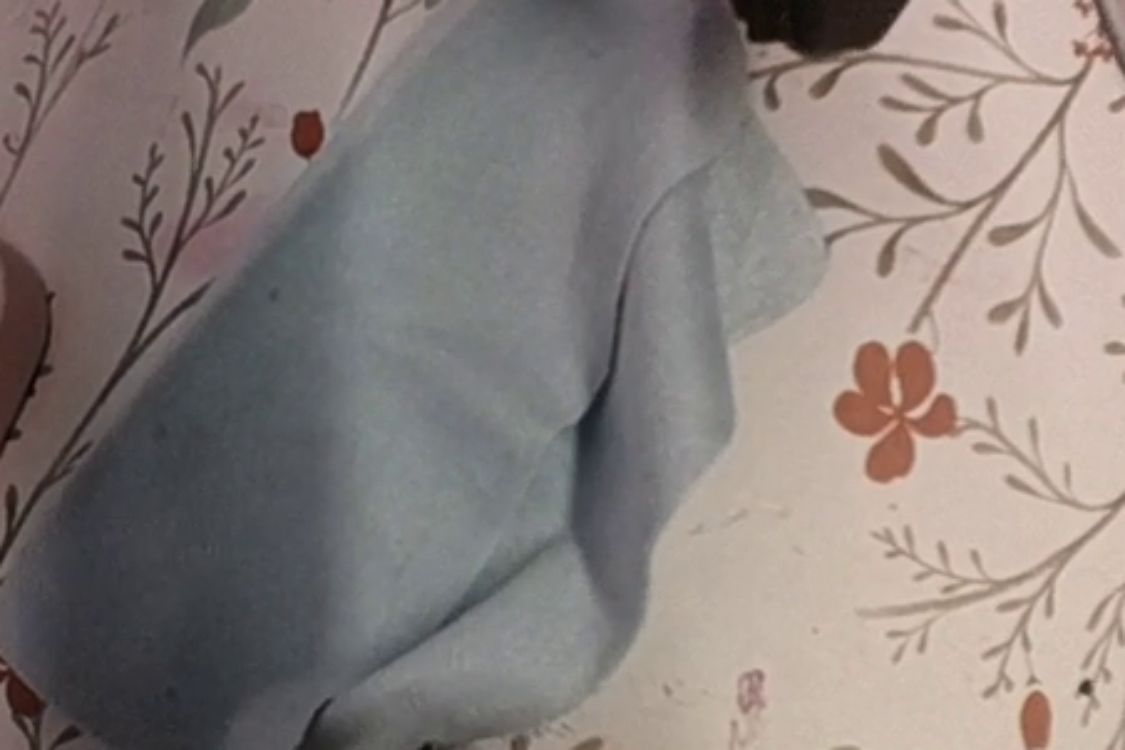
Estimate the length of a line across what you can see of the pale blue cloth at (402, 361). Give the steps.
Real size ~ 6.6 cm
Edge pixels: (258, 251), (648, 550)
Apparent size = sqrt((648 - 258)**2 + (550 - 251)**2) = 491 px
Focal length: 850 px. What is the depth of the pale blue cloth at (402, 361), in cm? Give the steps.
Depth = focal length * real size / apparent size = 850 * 6.6 / 491 = 11.4 cm
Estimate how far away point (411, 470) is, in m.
0.107
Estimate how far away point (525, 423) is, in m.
0.106
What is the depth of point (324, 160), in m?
0.121
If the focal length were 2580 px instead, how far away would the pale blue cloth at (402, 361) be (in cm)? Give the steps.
Depth = focal length * real size / apparent size = 2580 * 6.6 / 491 = 34.7 cm
